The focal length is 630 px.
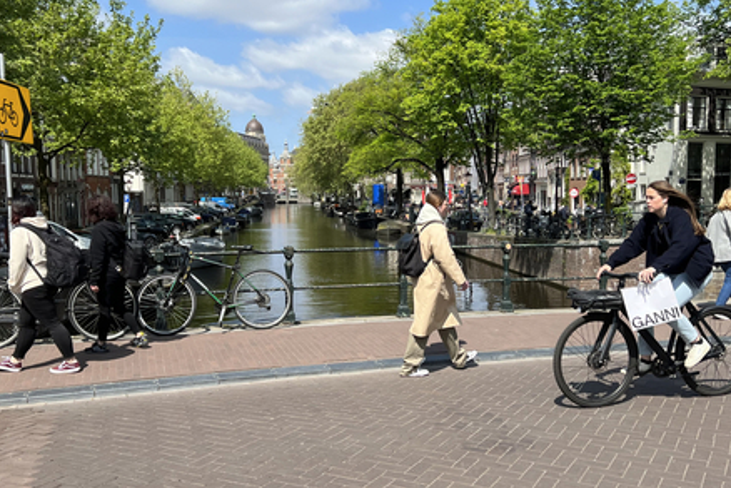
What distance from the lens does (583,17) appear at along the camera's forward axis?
20.2 metres

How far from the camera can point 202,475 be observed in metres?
4.03

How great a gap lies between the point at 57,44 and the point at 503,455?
22880mm

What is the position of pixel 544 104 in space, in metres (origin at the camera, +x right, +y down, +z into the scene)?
(6.16, -4.78, 21.07)

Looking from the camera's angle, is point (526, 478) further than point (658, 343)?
No

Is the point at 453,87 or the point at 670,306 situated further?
the point at 453,87

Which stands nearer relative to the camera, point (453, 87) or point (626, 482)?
point (626, 482)

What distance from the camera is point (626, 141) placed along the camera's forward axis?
67.0 ft

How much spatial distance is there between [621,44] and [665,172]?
812 inches

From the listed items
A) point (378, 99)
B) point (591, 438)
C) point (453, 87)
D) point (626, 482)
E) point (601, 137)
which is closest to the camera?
point (626, 482)

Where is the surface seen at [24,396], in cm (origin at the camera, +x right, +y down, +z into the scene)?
(-303, 136, 575)

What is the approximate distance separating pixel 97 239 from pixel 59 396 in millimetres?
1719

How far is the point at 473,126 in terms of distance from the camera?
96.0ft

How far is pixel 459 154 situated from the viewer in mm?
31419

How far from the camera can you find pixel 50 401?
18.9 feet

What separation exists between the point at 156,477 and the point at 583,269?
1739cm

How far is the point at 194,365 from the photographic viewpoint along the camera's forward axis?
21.8 feet

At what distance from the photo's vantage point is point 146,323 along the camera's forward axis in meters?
7.97

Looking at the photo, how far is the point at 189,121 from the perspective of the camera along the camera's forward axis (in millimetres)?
41236

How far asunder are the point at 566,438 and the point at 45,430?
3961 millimetres

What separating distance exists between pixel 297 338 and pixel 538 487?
4527 millimetres

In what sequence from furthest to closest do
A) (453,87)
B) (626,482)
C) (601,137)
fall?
(453,87), (601,137), (626,482)

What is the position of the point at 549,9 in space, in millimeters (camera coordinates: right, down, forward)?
(6256, -7940, 20747)
